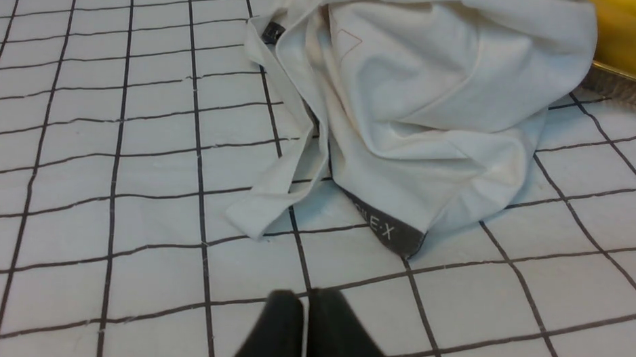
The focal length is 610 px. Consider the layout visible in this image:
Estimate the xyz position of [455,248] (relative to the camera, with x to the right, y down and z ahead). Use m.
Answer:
(0.067, 0.034, 0.303)

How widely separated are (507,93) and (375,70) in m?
0.068

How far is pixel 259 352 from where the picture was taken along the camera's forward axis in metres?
0.089

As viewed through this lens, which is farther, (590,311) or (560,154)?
(560,154)

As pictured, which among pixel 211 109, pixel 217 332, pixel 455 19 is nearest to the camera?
pixel 217 332

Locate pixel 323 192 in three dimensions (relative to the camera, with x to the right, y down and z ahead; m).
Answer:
(0.003, 0.008, 0.331)

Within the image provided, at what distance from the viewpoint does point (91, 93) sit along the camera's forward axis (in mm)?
400

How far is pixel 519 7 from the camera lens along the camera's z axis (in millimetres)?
302

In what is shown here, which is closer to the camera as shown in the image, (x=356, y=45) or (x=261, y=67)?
(x=356, y=45)

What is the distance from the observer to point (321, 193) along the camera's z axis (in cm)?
33.1

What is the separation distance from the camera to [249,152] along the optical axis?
0.358 meters

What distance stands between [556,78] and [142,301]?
23.9 centimetres

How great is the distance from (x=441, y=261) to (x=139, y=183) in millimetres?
167

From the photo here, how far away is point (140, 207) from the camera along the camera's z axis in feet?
1.060

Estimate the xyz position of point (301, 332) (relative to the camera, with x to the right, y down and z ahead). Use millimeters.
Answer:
(-3, 25, 98)

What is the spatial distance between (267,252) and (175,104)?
141mm

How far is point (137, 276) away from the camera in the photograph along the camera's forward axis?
0.289m

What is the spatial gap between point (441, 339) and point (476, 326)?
0.017 m

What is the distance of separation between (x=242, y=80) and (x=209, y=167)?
0.091 meters

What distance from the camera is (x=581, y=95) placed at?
394 mm

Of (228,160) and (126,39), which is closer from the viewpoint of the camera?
(228,160)

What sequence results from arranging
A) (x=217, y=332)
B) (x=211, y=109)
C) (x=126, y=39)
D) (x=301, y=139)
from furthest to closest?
(x=126, y=39)
(x=211, y=109)
(x=301, y=139)
(x=217, y=332)

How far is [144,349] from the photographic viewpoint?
0.261 m
